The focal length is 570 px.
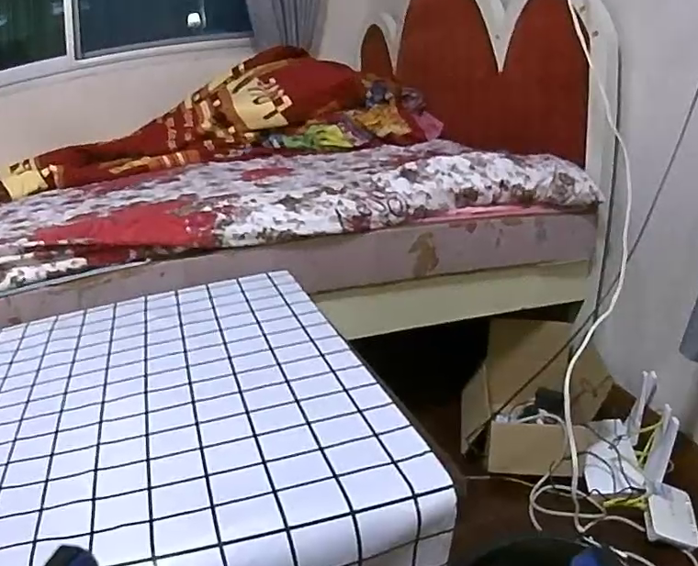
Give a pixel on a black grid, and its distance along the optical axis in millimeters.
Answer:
(23, 478), 398 millimeters

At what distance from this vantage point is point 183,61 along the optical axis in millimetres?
2141

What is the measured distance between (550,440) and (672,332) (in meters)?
0.36

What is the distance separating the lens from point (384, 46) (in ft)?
6.68

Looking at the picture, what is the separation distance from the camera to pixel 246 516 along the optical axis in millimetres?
355

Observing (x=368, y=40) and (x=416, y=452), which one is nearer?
(x=416, y=452)

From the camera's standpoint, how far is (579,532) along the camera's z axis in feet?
2.83

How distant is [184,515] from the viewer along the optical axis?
1.177ft

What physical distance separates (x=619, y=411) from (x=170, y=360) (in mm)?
1025

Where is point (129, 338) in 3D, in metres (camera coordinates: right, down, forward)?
(-0.270, 0.062, 0.658)

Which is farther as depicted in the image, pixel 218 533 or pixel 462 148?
pixel 462 148

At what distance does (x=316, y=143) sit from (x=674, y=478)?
1.29 metres

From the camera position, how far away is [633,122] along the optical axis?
1.06 metres

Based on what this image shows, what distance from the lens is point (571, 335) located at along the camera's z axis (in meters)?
1.22

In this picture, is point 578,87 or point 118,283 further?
point 578,87

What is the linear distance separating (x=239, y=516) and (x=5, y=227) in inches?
36.68

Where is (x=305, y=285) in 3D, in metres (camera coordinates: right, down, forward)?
(-0.073, 0.004, 0.947)

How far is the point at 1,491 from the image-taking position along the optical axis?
1.252 feet
